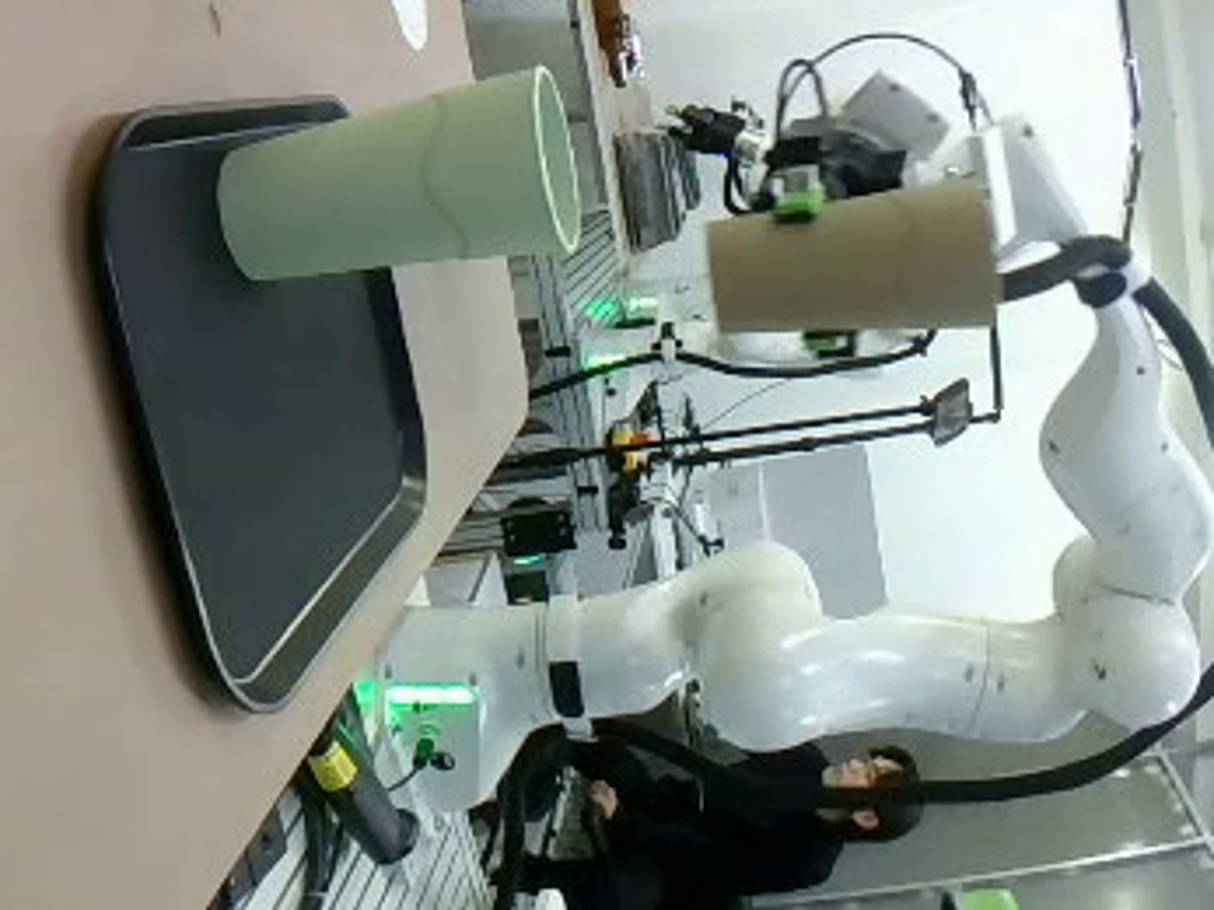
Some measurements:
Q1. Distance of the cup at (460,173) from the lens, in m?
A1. 0.536 m or so.

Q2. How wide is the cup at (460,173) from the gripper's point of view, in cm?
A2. The cup at (460,173): about 6.7 cm.

